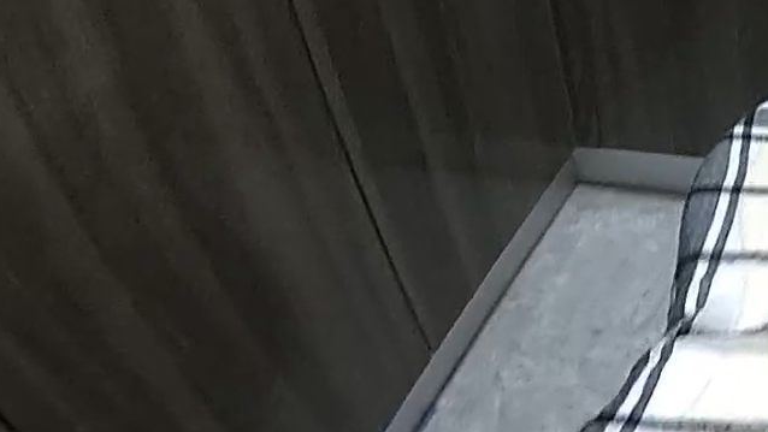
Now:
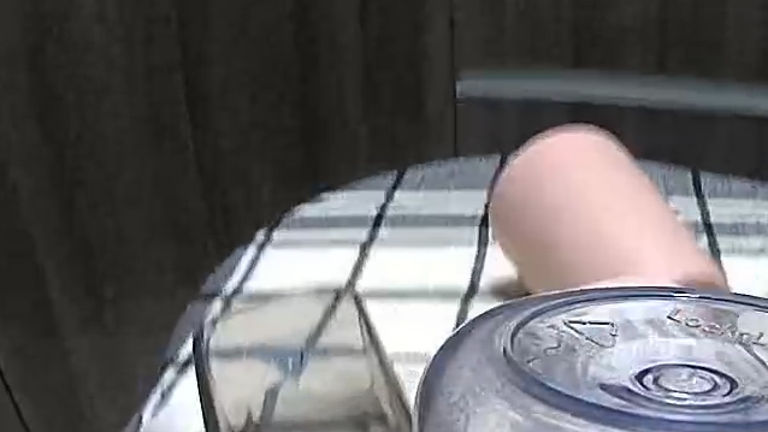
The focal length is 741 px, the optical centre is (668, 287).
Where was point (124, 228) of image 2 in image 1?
[489, 90]
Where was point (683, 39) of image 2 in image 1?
out of view
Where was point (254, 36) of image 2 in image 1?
out of view
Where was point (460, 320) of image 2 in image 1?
out of view
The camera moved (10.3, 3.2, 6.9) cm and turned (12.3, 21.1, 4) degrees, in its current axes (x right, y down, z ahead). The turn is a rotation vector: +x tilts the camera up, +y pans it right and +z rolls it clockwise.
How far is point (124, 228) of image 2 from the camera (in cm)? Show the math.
In image 1: (489, 90)
Lens distortion: too large to triangulate
Depth ≈ 70.9 cm
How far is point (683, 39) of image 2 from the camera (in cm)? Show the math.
In image 1: out of view, so can't triangulate
Depth ≈ 81.6 cm
